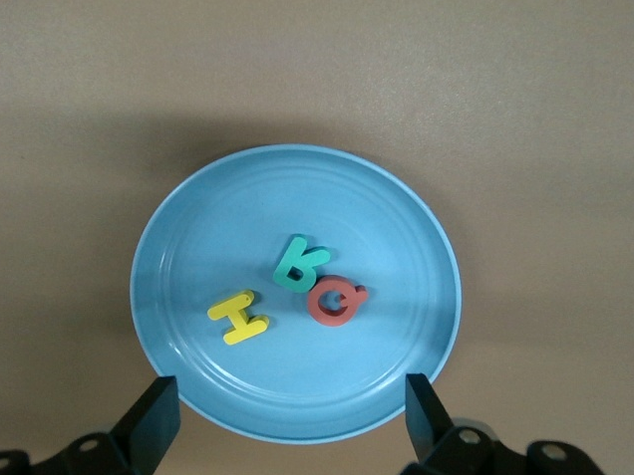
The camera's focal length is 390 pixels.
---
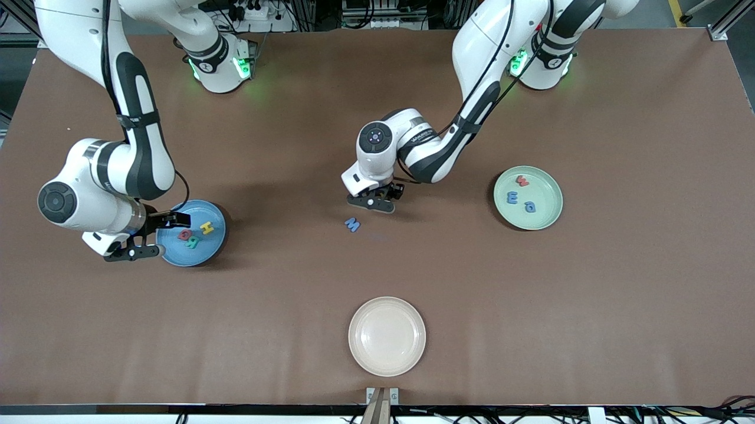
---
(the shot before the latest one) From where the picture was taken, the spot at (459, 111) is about 21.7 cm away.
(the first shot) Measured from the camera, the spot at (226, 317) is 25.4 cm away.
